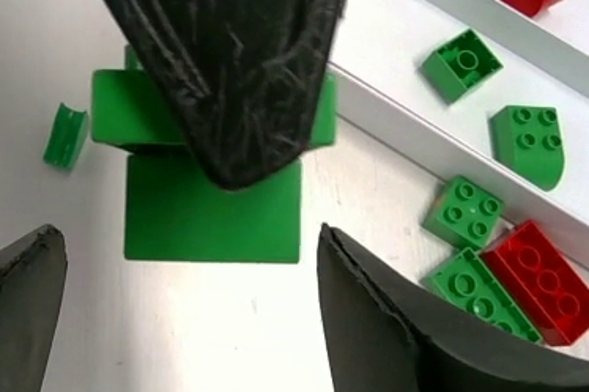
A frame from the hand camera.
(1) Which way should the green brick seen at column 525, row 131 slide to get farther from the centre of the photo, left or right?
Solution: right
(2) If the left and right halves of the photo were swapped, would the green brick seen at column 525, row 131 end up in the left half?
Solution: yes
